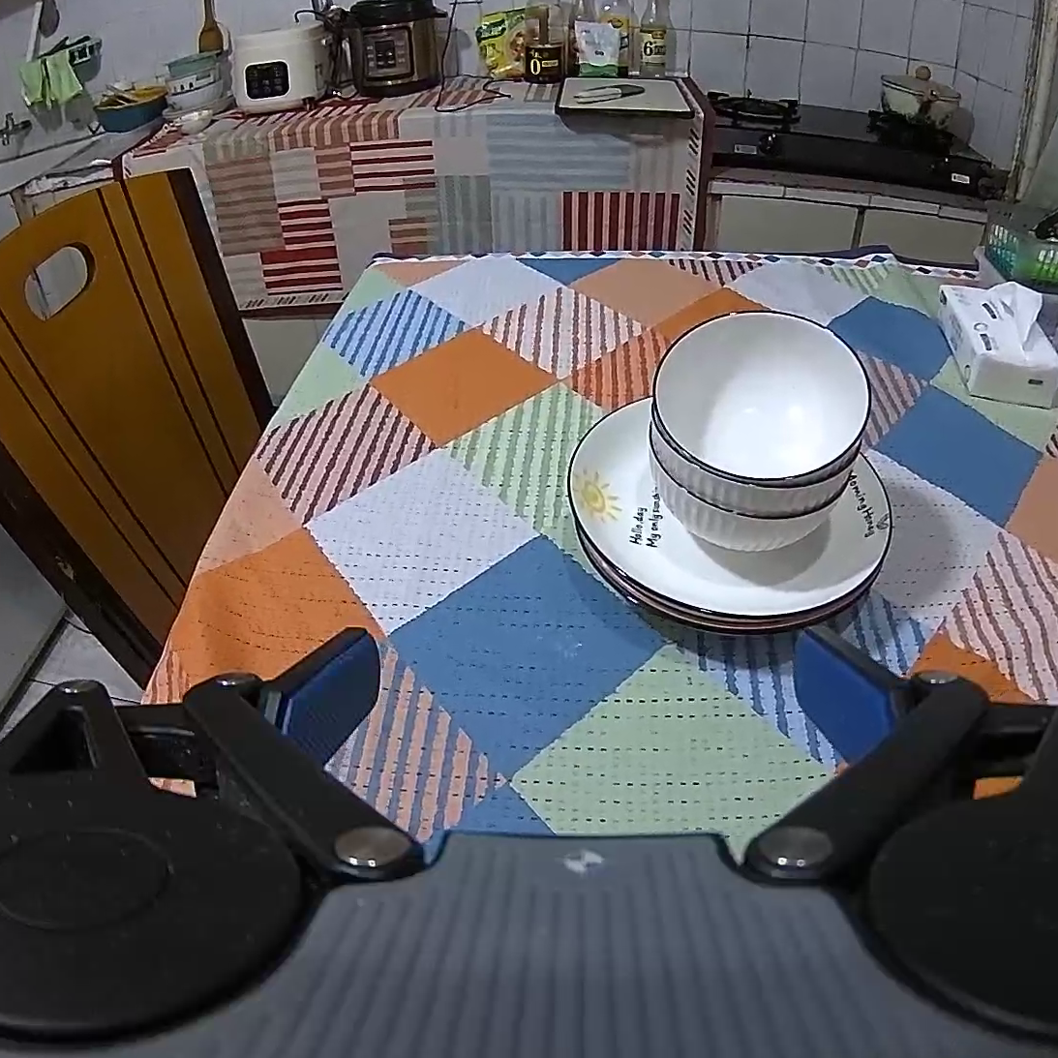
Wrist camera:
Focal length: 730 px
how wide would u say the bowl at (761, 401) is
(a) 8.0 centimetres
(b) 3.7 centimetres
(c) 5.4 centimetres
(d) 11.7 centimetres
(d)
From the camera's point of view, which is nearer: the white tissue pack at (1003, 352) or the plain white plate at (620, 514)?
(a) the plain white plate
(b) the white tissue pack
(a)
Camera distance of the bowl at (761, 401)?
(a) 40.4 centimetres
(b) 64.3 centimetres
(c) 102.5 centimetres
(a)
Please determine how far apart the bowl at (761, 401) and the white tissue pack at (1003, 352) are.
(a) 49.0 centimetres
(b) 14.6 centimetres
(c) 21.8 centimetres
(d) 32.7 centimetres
(d)
